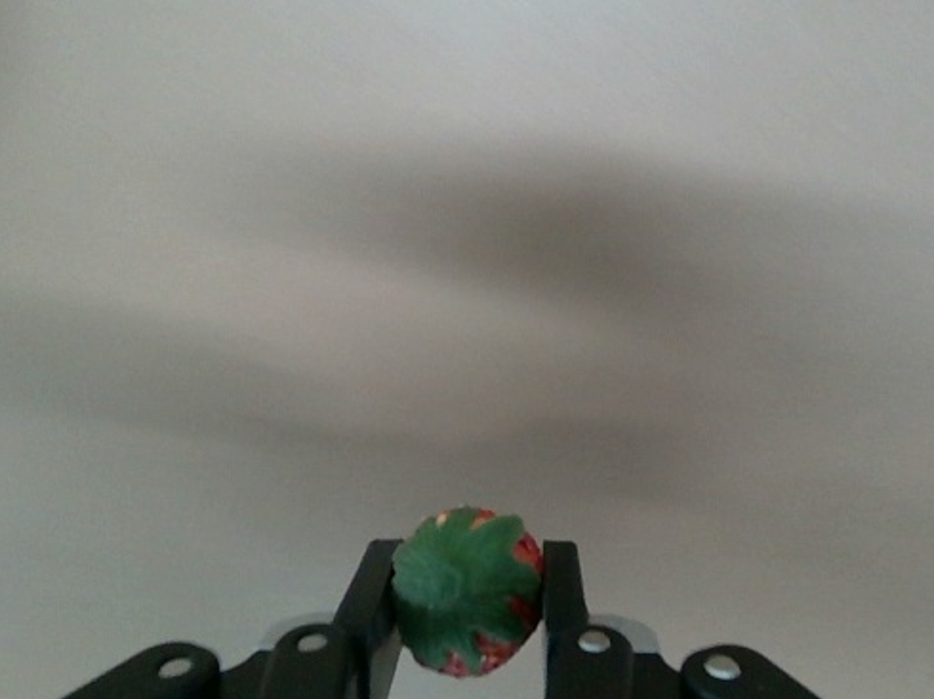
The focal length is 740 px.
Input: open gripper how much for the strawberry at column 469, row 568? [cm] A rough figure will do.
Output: 3 cm
